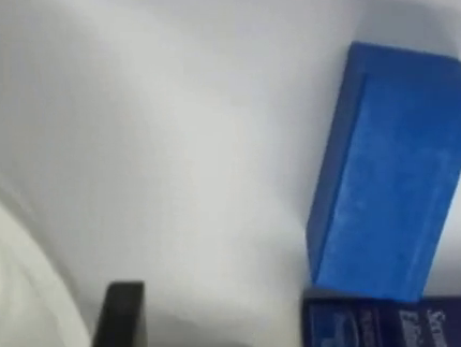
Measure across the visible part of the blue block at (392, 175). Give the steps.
True size ≈ 6.5 cm
Endpoints: (363, 295), (422, 53)
Size in pixels = √((422 − 363)² + (295 − 53)²) = 249 px
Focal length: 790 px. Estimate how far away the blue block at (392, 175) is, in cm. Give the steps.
Distance from the camera = focal length × true size ÷ size in pixels = 790 × 6.5 ÷ 249 = 20.6 cm
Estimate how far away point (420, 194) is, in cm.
19.8
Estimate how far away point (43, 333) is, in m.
0.235
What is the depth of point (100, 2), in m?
0.217
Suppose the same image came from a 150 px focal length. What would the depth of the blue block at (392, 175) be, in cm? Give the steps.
Distance from the camera = focal length × true size ÷ size in pixels = 150 × 6.5 ÷ 249 = 3.9 cm
